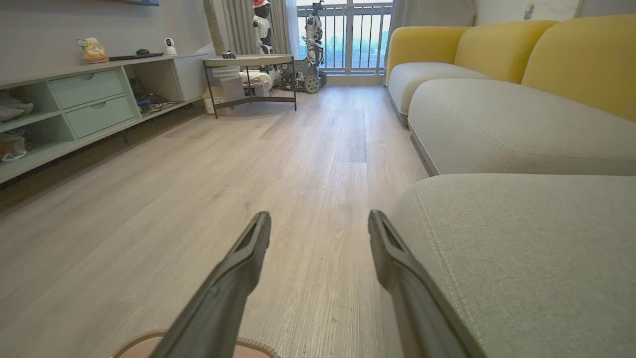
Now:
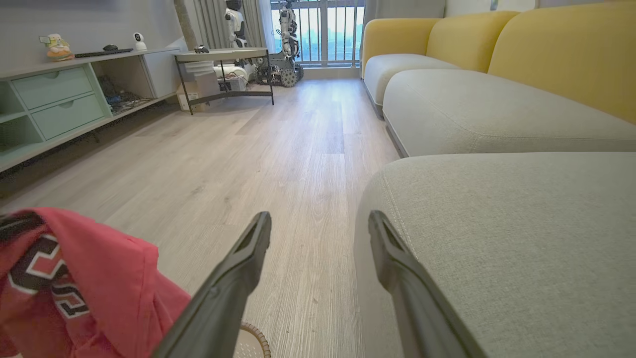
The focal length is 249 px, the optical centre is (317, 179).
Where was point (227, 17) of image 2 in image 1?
[255, 24]
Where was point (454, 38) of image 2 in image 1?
[486, 47]
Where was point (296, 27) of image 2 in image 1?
[321, 34]
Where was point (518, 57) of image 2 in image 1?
[557, 68]
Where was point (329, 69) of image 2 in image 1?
[353, 76]
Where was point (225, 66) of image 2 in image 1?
[251, 72]
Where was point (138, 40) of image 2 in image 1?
[169, 44]
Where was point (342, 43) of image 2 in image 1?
[367, 50]
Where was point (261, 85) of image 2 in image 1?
[284, 91]
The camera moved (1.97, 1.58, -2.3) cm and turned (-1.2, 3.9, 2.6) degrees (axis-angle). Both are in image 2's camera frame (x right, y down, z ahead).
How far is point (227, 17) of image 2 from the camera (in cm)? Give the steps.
In image 1: (255, 24)
Lens distortion: small
With the camera's turn undone = (255, 24) rotated by (1.2, -3.9, -2.6) degrees = (228, 17)
Parallax in x = 228 - 227 = 1 px, too small to triangulate
Depth: about 284.9 cm
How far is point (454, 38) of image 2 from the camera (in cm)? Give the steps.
In image 1: (486, 47)
Lens distortion: small
With the camera's turn undone = (486, 47) rotated by (1.2, -3.9, -2.6) degrees = (458, 39)
Parallax in x = 458 - 454 = 4 px, too small to triangulate
Depth: about 187.5 cm
